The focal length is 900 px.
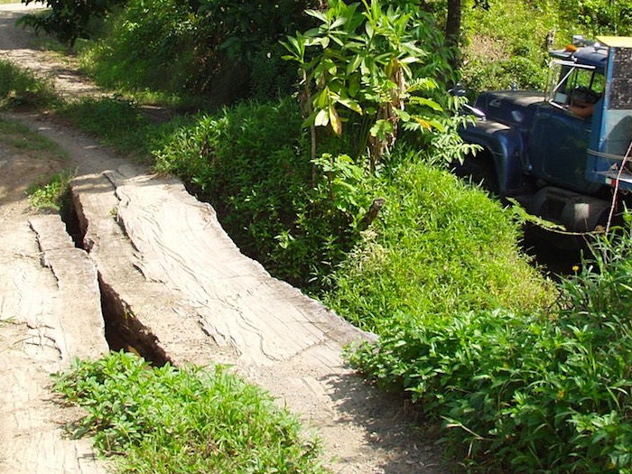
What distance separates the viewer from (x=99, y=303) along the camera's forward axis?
5.82 metres

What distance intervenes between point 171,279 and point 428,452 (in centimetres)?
269

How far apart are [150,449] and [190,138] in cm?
522

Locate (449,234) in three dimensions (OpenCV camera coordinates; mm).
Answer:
(1119, -23, 7573)

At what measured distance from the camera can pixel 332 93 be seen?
7.63 m

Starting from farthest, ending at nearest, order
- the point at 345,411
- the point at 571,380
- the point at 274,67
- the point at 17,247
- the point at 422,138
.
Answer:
the point at 274,67, the point at 422,138, the point at 17,247, the point at 345,411, the point at 571,380

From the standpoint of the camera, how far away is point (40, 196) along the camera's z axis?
8.41 metres

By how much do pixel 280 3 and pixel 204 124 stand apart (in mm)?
1822

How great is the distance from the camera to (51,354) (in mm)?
5127

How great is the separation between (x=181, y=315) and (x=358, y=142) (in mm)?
2830

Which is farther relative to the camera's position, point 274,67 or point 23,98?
point 23,98

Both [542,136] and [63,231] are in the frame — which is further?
[542,136]

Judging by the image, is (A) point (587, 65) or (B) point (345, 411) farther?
(A) point (587, 65)

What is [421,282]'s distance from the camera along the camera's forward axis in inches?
284

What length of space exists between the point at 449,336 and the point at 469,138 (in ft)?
16.1

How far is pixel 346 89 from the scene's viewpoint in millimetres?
7710

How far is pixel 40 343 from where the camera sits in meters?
5.25

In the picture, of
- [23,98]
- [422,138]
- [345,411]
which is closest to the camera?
[345,411]

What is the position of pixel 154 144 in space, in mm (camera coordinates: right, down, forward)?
(-1613, -922, 9025)

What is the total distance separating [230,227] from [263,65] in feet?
8.30

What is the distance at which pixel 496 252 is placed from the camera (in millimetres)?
7616

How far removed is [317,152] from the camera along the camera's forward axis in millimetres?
8015

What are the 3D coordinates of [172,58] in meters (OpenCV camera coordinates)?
(-2.17, -2.70, 13.64)
